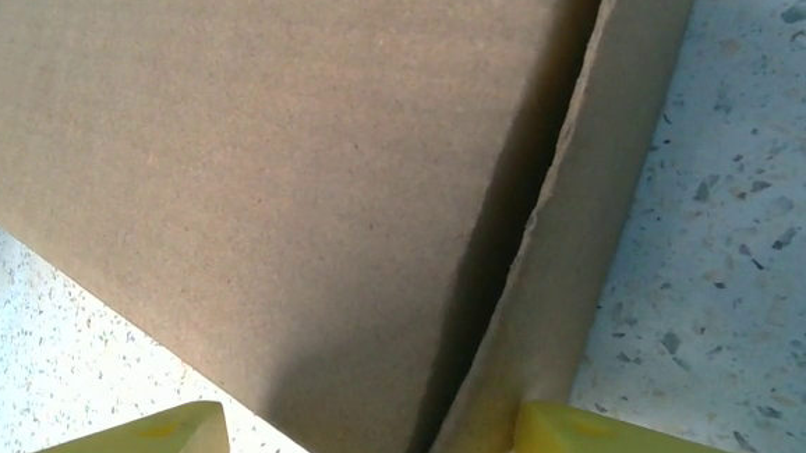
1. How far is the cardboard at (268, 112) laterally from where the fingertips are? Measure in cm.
2.0cm left, more or less.
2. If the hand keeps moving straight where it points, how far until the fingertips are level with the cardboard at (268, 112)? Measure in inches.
Around 1.5in to go.
